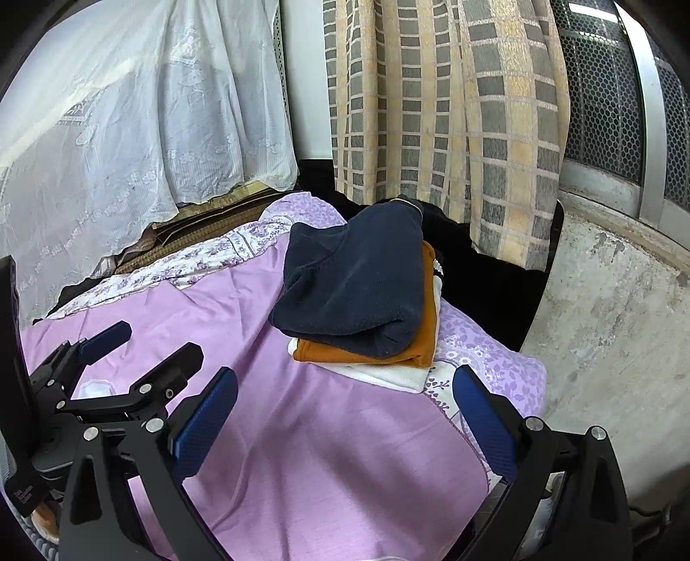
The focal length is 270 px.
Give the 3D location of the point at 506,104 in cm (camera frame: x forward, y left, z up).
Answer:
(21.7, -19.3, 22.9)

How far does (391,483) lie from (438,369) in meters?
0.153

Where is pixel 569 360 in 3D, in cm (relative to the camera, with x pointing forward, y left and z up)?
(42.9, -50.1, -15.1)

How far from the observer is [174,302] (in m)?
0.464

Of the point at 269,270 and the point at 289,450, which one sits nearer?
the point at 289,450

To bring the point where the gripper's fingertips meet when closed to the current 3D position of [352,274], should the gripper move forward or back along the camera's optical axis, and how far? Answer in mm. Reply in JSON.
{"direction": "forward", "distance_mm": 139}

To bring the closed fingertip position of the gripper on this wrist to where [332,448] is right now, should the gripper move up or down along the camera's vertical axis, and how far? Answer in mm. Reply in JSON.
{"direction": "down", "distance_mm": 114}

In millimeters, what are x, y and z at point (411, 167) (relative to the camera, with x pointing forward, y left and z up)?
(574, -154, 303)

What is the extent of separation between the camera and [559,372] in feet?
1.497

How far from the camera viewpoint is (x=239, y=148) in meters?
0.730

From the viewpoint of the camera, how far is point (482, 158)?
29.2cm

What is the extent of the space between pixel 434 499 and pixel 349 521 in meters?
0.078

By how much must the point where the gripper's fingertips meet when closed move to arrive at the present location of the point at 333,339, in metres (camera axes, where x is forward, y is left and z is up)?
(0.132, 0.015, -0.009)

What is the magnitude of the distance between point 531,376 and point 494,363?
0.195 feet

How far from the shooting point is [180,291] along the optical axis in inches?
18.91

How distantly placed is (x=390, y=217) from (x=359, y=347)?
0.552ft

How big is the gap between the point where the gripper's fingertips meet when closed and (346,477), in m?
0.150

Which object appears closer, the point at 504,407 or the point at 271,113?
the point at 504,407

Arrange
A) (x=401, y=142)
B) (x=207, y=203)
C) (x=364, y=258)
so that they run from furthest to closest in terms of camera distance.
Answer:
(x=207, y=203)
(x=401, y=142)
(x=364, y=258)

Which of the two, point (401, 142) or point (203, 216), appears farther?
point (203, 216)

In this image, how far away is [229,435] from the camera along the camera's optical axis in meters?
0.243

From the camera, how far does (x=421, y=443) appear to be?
8.88 inches

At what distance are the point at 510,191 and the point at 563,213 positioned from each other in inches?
7.74

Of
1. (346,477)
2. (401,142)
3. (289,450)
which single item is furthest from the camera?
(401,142)

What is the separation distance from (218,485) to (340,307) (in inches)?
8.65

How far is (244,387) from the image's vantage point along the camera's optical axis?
302 mm

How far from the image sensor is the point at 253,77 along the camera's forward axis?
64.9 centimetres
